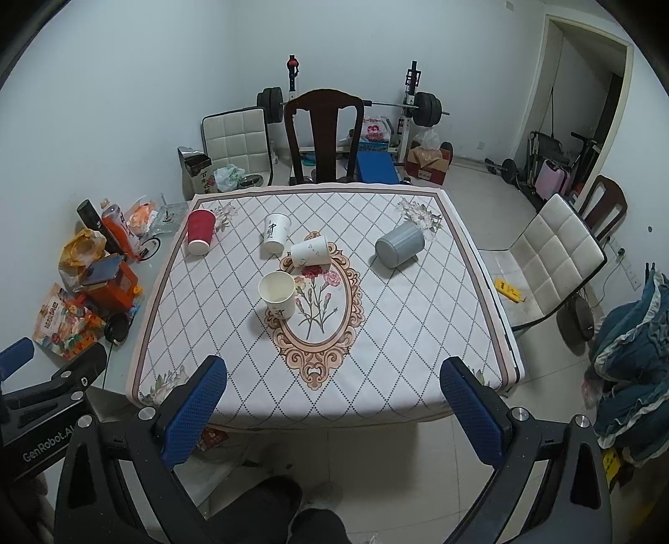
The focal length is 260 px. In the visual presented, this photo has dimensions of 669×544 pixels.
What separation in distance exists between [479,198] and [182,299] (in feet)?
8.207

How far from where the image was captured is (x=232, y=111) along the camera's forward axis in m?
1.193

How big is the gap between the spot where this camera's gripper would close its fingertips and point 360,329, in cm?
41.2

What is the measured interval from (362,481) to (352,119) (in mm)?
2663

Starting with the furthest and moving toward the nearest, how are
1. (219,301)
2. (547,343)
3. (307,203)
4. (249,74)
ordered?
(249,74)
(547,343)
(307,203)
(219,301)

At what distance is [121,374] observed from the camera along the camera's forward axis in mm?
445

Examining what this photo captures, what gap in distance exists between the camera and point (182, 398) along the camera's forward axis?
7.8cm

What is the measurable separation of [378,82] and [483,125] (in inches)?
50.32

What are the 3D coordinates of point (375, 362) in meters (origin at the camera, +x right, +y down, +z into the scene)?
(0.085, 0.155, 0.490)

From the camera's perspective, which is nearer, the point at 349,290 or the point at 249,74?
the point at 349,290

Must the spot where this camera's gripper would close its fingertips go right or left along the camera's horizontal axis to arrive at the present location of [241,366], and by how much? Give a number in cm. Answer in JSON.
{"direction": "left", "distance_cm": 18.5}

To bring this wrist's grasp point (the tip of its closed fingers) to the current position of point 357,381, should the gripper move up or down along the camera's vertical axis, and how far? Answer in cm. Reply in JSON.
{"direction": "down", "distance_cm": 14.8}

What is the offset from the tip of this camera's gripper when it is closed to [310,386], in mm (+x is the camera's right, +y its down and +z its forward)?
(-44, 156, 333)

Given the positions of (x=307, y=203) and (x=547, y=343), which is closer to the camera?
(x=307, y=203)

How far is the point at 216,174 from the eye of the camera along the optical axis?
1.251 m

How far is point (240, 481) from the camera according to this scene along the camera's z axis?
2.691 feet

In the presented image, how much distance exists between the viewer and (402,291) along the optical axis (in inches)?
23.11

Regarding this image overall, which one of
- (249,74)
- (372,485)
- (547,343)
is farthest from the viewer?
(249,74)

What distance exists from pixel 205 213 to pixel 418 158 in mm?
1992

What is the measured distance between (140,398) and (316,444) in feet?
2.596

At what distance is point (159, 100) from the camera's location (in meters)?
0.733

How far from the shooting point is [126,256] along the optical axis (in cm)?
63.7

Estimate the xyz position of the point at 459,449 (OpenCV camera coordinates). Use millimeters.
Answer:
(597, 778, 923)

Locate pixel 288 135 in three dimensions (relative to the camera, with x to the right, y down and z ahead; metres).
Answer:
(-0.232, -0.788, 1.196)

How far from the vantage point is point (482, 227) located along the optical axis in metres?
1.842

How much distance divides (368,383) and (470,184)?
2532 millimetres

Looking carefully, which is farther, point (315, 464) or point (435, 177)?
point (435, 177)
